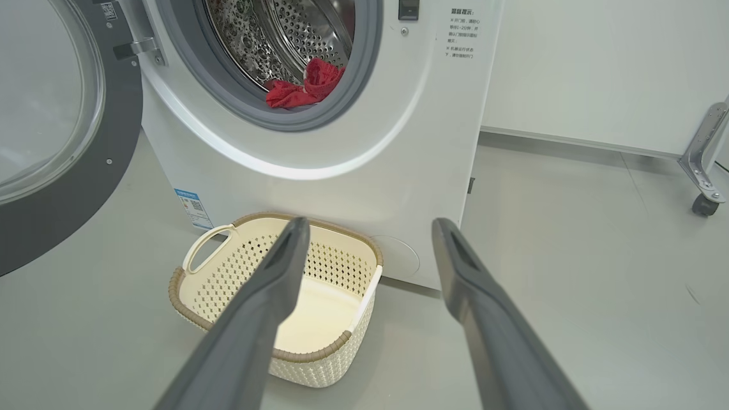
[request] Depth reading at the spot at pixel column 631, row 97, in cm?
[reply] 81.0 centimeters
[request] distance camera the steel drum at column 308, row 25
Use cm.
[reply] 71.1 centimeters
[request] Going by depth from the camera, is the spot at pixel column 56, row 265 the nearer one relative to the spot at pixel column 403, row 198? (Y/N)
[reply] N
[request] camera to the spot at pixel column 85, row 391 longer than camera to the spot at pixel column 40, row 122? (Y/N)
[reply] Y
